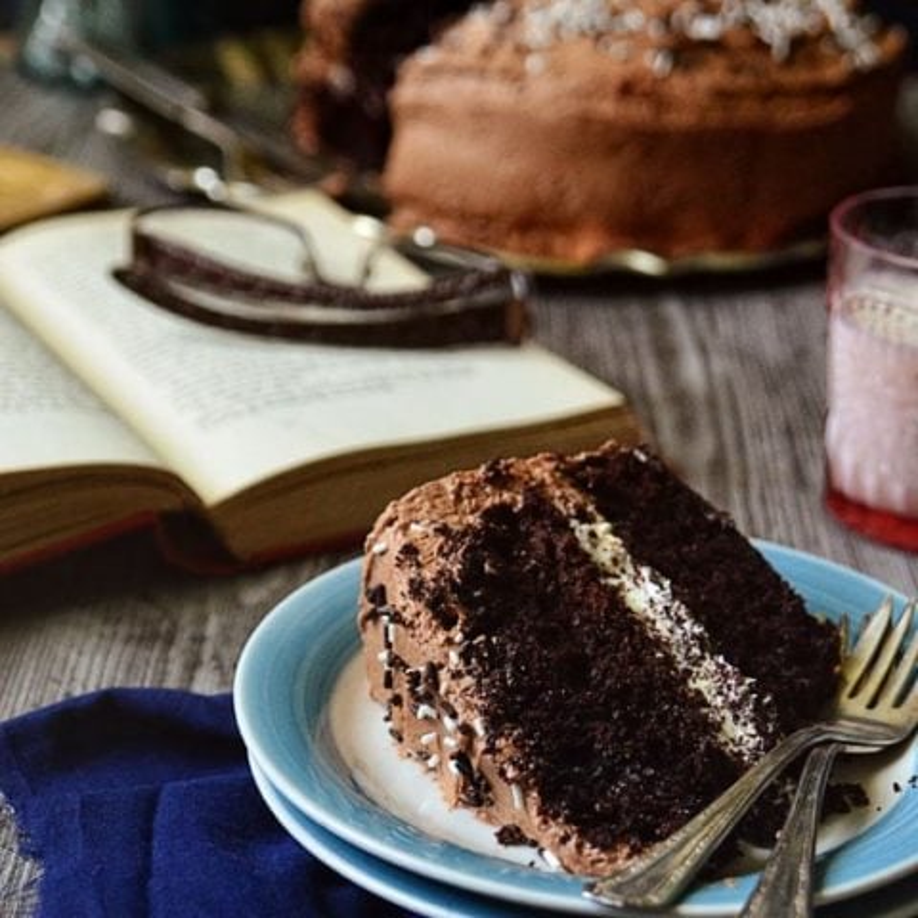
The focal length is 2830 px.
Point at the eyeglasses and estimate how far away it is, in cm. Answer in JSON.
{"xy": [318, 289], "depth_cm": 93.7}
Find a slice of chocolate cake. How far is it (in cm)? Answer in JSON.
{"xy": [582, 647], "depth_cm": 64.0}
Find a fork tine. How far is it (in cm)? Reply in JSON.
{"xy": [867, 645], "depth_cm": 68.2}
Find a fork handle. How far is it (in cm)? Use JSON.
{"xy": [702, 830], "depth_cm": 60.0}
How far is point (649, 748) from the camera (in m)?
0.624
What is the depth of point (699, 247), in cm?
106.6
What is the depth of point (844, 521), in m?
0.838
